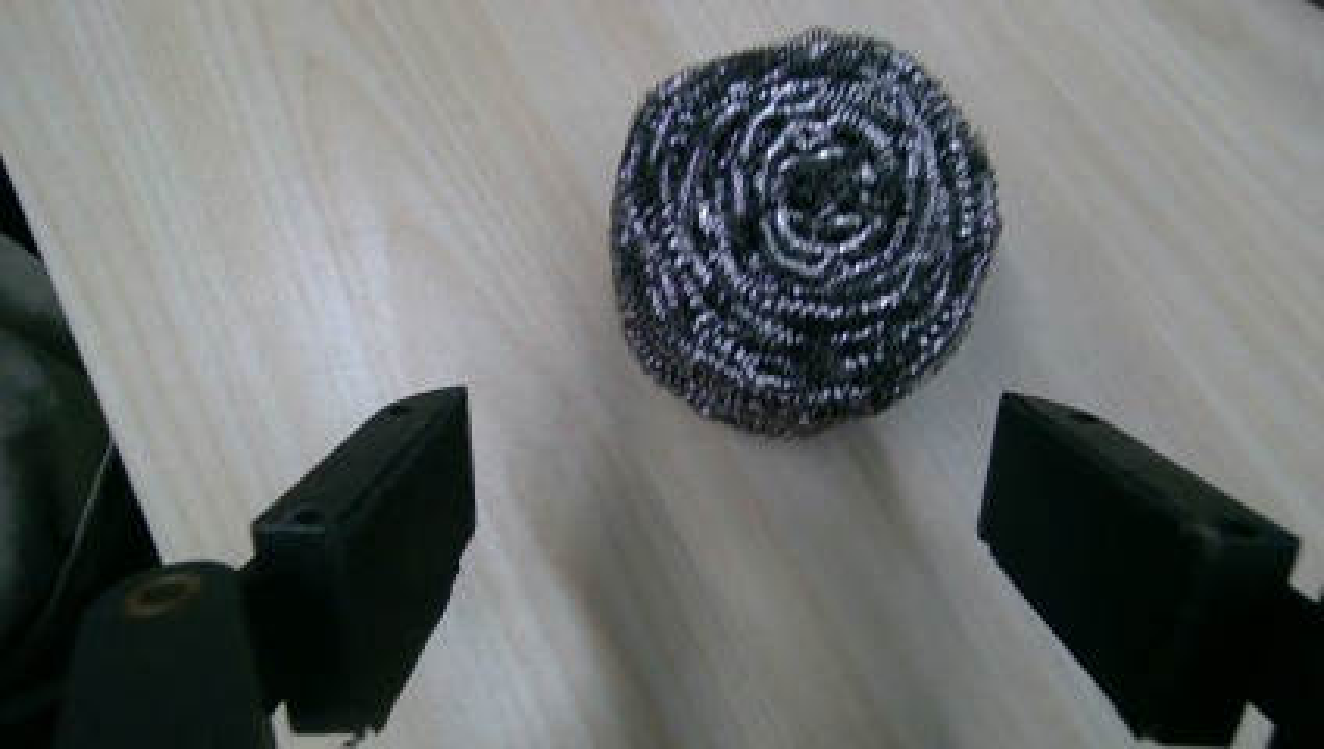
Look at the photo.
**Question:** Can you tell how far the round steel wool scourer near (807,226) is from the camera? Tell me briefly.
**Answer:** The camera is 9.2 cm from the round steel wool scourer near (807,226).

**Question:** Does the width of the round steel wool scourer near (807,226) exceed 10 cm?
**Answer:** No.

